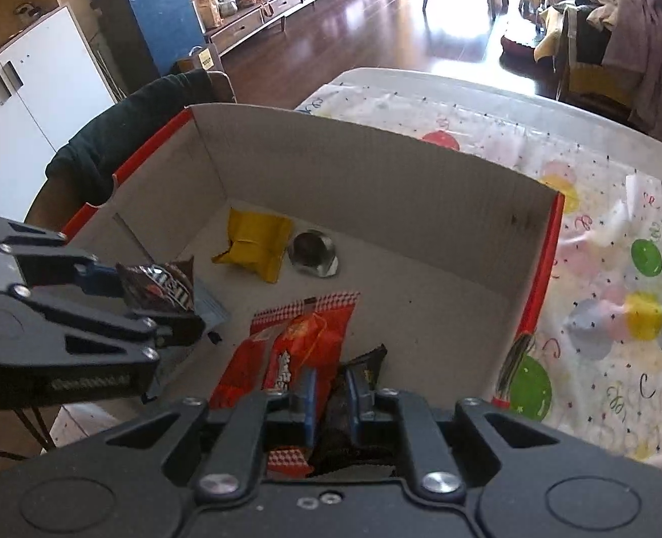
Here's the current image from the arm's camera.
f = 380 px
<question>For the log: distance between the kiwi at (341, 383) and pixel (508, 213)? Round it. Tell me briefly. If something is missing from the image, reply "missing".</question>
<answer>missing</answer>
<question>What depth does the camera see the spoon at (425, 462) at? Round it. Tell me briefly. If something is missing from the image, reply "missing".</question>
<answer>missing</answer>
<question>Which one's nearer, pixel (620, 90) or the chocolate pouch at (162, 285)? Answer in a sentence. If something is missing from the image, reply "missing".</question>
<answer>Pixel (620, 90) and the chocolate pouch at (162, 285) differ in depth, and the closer of them is the chocolate pouch at (162, 285).</answer>
